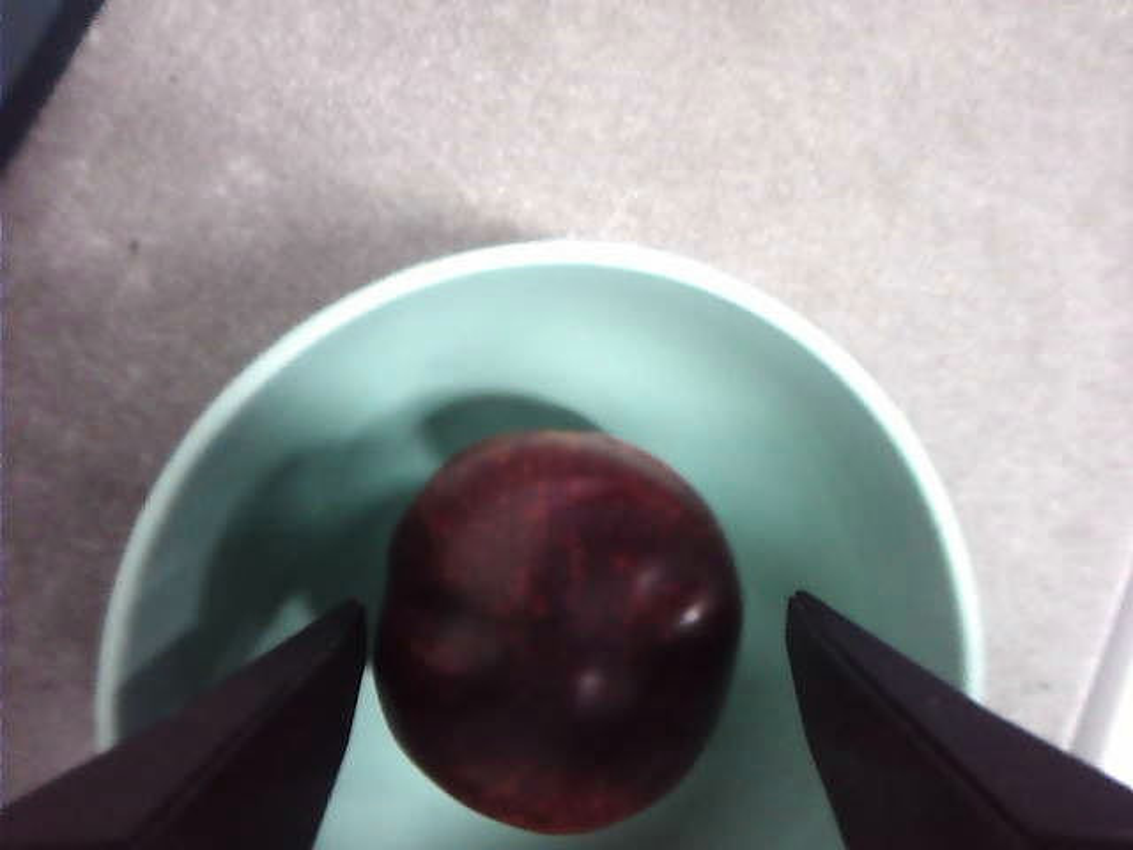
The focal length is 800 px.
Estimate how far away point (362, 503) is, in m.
0.148
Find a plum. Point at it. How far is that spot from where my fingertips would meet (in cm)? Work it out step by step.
Where the fingertips would meet: pixel (586, 619), depth ≈ 12.3 cm
Plum: pixel (558, 657), depth ≈ 10.4 cm
Ahead = object depth − fingertip depth = 10.4 − 12.3 = -1.9 cm
Right of the fingertips ≈ -0.4 cm
Down from the fingertips ≈ 0.0 cm
Straight-line distance = √(ahead² + right² + down²) = √((-1.9)² + (-0.4)² + 0.0²) = 1.9 cm
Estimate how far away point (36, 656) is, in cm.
15.1
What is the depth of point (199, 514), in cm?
11.0
